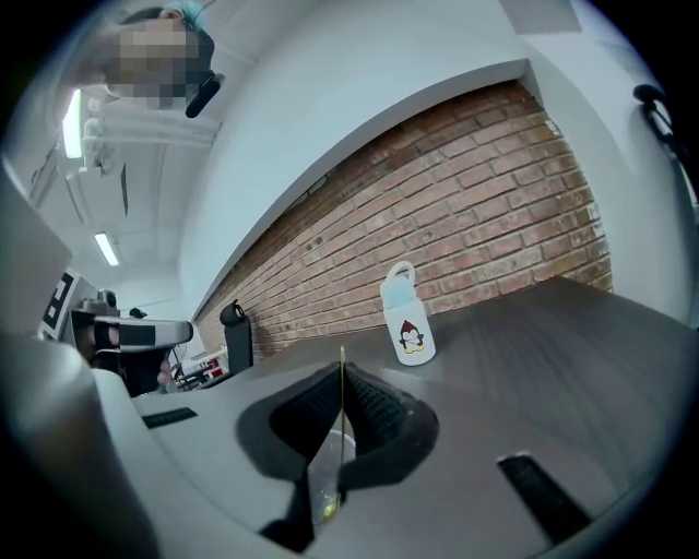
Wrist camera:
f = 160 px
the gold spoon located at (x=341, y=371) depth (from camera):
10.2 cm.
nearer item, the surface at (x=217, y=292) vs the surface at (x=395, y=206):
The surface at (x=395, y=206).
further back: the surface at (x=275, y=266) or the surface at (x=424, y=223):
The surface at (x=275, y=266).
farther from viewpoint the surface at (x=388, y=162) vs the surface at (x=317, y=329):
The surface at (x=317, y=329).
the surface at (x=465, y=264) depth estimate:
45.2 cm.
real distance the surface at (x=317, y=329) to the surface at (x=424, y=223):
67.8 cm.
